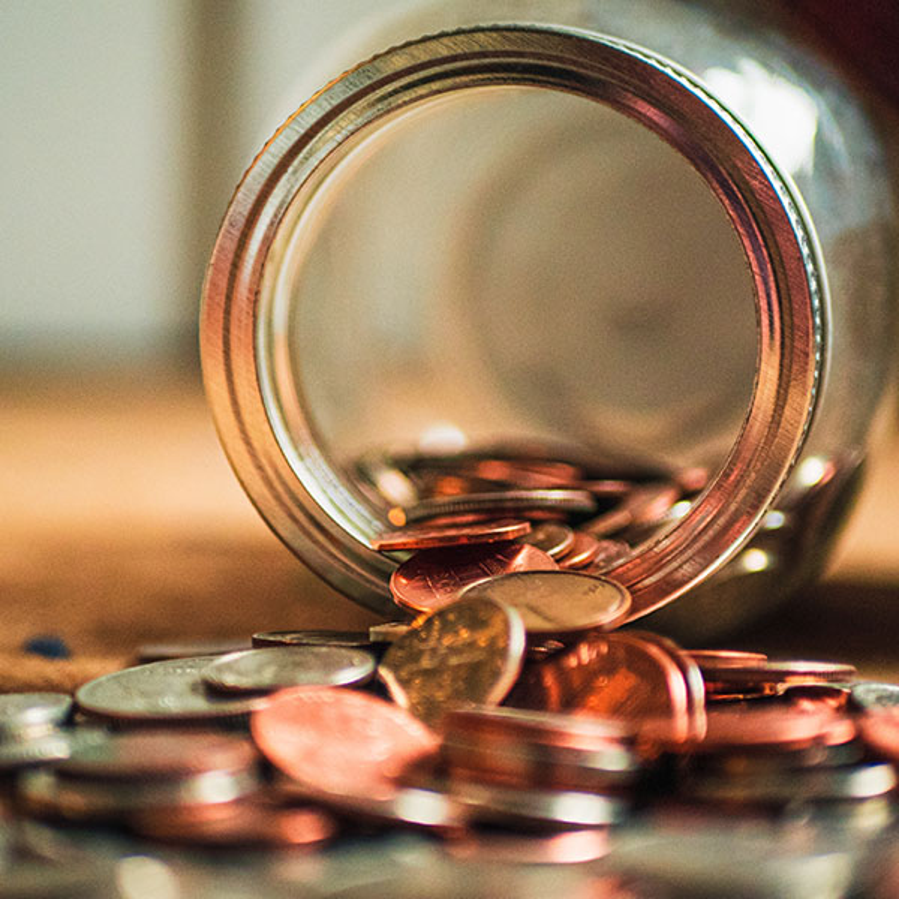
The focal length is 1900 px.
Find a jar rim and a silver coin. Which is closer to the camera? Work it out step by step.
Jar rim: at (570, 71), depth ≈ 23.6 cm
Silver coin: at (128, 794), depth ≈ 18.8 cm
Compare the depths: 18.8 < 23.6
Closer: silver coin
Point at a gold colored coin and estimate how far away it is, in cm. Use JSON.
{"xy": [559, 601], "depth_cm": 22.0}
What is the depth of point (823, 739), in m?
0.202
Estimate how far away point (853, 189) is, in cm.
26.8
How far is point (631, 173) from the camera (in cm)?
34.7
